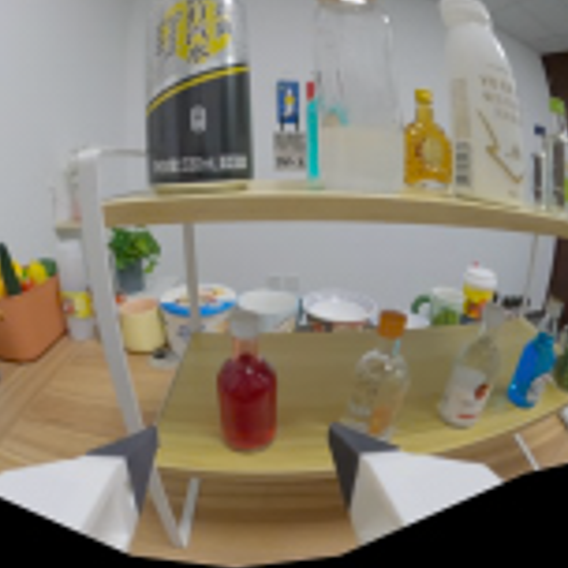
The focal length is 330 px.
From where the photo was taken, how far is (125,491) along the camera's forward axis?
0.080m

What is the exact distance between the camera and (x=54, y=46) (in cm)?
81.2

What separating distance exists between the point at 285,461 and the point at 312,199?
0.168m

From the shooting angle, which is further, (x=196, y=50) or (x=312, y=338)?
(x=312, y=338)

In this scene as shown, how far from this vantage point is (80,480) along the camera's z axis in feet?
0.216

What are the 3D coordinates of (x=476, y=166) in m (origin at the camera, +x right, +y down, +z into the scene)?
(0.115, -0.066, 0.157)

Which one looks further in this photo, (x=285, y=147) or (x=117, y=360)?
(x=285, y=147)

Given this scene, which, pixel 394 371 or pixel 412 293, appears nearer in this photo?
pixel 394 371

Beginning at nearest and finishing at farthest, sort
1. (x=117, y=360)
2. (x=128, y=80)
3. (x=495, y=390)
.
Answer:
(x=117, y=360), (x=495, y=390), (x=128, y=80)

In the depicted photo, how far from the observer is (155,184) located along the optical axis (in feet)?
0.470

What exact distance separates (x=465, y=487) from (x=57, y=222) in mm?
1434

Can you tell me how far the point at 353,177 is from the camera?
150mm

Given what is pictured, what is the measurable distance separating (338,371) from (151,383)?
0.357m

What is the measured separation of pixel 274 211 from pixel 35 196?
4.103 feet

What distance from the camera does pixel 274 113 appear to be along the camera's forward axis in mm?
1753

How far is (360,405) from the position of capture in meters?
0.201

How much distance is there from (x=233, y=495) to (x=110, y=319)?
0.950 ft

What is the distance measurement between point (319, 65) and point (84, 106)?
1597mm

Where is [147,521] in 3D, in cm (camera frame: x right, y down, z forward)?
(-13.6, 26.3, 26.2)

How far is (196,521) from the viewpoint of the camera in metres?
0.275

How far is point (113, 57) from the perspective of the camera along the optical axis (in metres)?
1.379

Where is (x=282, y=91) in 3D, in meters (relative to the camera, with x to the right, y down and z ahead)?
(0.025, -1.137, 1.701)

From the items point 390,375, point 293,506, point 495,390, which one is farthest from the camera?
point 293,506
